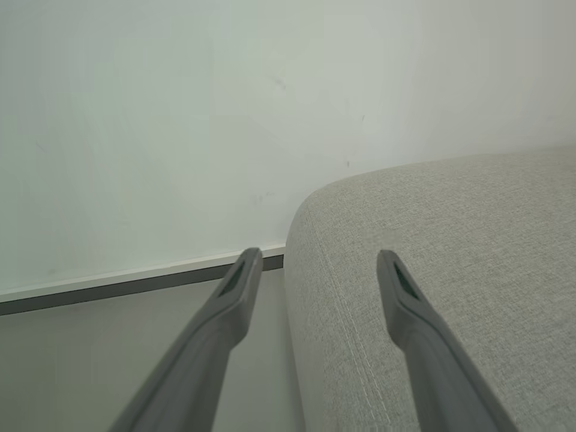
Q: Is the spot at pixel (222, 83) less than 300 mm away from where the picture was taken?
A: No
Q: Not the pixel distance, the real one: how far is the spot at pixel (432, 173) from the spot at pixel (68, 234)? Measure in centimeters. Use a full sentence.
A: The vector from the spot at pixel (432, 173) to the spot at pixel (68, 234) has a length of 69 cm.
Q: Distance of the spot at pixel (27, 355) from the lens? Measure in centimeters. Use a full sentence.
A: The spot at pixel (27, 355) has a depth from the camera of 60 cm.
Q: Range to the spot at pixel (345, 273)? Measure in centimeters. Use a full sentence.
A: The depth of the spot at pixel (345, 273) is 24 cm.
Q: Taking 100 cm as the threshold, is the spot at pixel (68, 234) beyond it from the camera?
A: No
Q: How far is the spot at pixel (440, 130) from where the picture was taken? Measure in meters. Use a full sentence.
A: Along the camera's viewing axis, the spot at pixel (440, 130) is 0.61 m out.
